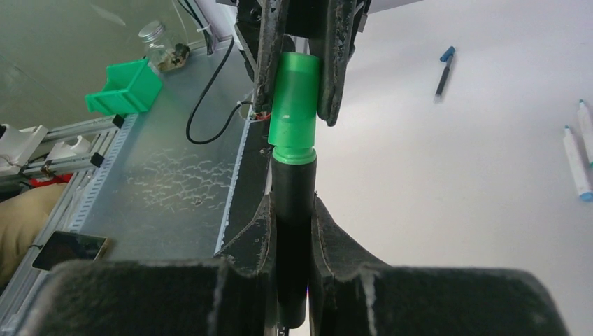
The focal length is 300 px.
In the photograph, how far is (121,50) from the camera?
113.9 centimetres

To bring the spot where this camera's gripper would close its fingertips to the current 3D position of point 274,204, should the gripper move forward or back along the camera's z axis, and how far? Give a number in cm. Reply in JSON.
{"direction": "back", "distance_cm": 3.9}

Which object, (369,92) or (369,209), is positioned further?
(369,92)

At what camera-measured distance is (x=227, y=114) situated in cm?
65.2

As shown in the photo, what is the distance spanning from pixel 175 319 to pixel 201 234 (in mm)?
498

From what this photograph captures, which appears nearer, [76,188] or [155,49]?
[76,188]

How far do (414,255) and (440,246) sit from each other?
0.111 feet

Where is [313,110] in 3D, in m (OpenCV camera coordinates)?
(0.005, -0.019, 0.100)

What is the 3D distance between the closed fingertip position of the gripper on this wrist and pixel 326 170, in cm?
34.5

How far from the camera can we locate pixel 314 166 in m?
0.107

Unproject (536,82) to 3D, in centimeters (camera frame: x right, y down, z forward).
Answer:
(36.2, -12.9, 45.4)

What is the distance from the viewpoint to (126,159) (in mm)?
687

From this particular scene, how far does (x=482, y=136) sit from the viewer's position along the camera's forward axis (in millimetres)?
435

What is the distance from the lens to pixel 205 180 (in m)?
0.562

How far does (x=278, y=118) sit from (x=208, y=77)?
29.00 inches

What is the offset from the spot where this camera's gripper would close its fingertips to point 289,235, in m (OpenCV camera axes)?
(-0.001, 0.004, -0.055)

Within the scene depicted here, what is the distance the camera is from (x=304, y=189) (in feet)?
0.347

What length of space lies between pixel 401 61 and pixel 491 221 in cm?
34.3

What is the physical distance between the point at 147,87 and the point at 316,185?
1.810ft

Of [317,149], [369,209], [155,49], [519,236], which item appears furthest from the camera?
[155,49]

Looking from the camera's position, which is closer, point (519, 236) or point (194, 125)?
point (519, 236)

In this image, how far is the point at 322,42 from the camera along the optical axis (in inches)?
3.89

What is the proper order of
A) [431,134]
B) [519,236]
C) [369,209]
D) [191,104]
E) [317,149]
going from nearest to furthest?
[519,236], [369,209], [431,134], [317,149], [191,104]

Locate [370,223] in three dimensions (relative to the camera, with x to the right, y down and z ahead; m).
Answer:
(0.100, 0.077, 0.417)

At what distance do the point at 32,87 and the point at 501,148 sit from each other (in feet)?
6.018

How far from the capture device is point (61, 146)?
0.802m

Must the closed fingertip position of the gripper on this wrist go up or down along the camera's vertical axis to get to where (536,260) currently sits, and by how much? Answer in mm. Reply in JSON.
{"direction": "down", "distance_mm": 85}
